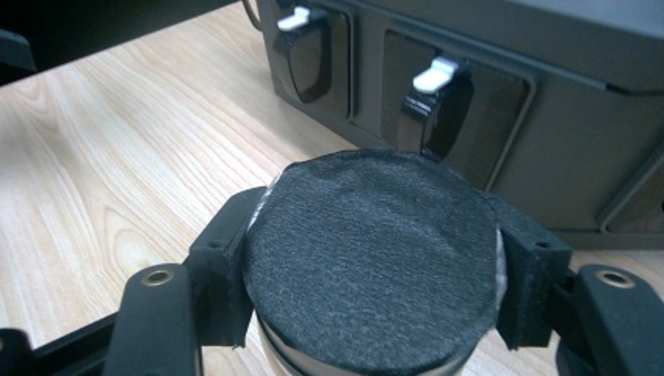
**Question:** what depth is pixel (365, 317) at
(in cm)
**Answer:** Pixel (365, 317) sits about 6.2 cm away.

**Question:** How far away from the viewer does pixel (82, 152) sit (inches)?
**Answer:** 11.4 in or so.

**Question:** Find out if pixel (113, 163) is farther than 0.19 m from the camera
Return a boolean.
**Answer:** true

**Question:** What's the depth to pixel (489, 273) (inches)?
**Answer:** 2.7 in or so.

